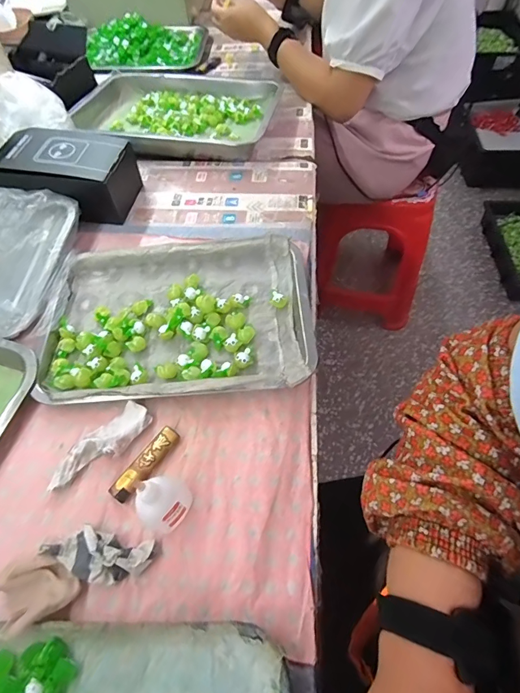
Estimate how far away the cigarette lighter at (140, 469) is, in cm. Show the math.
Opposite edges: (175, 431), (114, 499)
True size ≈ 8.9 cm
Size in pixels = √((175 − 114)² + (499 − 431)²) = 91 px
Focal length ≈ 400 px
Distance = focal length × true size / size in pixels = 400 × 8.9 / 91 = 39.1 cm
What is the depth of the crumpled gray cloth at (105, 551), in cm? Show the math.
Opposite edges: (41, 545), (146, 568)
True size ≈ 9.3 cm
Size in pixels = √((146 − 41)² + (568 − 545)²) = 107 px
Distance = focal length × true size / size in pixels = 400 × 9.3 / 107 = 34.8 cm
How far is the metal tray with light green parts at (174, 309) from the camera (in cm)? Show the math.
Opposite edges: (44, 339), (313, 320)
True size ≈ 31.7 cm
Size in pixels = √((313 − 44)² + (339 − 320)²) = 270 px
Distance = focal length × true size / size in pixels = 400 × 31.7 / 270 = 47.0 cm
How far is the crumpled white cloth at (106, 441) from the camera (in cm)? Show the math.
Opposite edges: (47, 488), (147, 409)
True size ≈ 12.7 cm
Size in pixels = √((147 − 47)² + (488 − 409)²) = 127 px
Distance = focal length × true size / size in pixels = 400 × 12.7 / 127 = 40.0 cm
